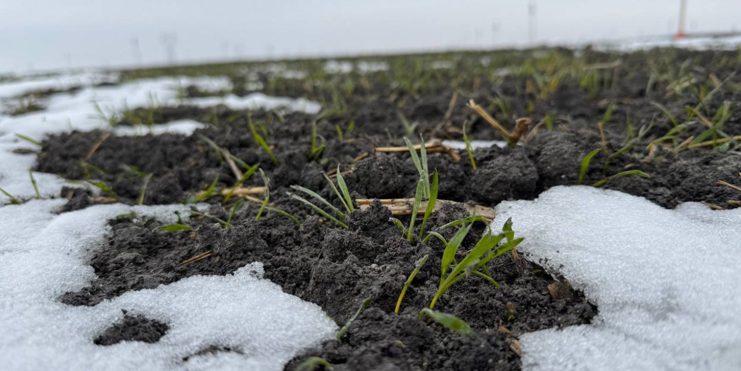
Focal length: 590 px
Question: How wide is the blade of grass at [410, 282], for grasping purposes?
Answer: About 0.4cm.

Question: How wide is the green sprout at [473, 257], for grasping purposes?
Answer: About 4.5cm.

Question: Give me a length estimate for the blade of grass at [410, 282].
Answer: About 4.6cm.

